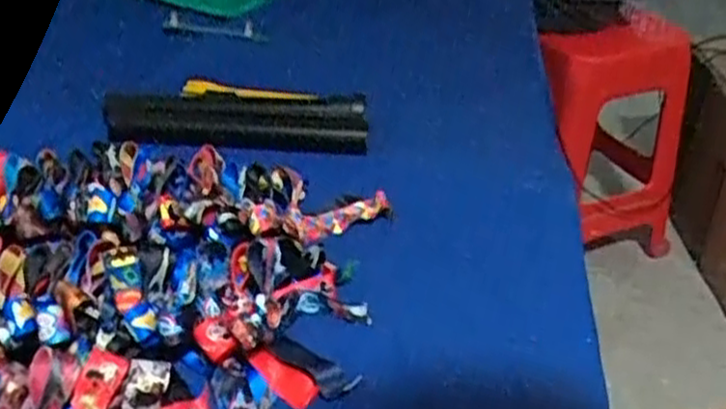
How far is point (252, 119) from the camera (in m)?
0.638
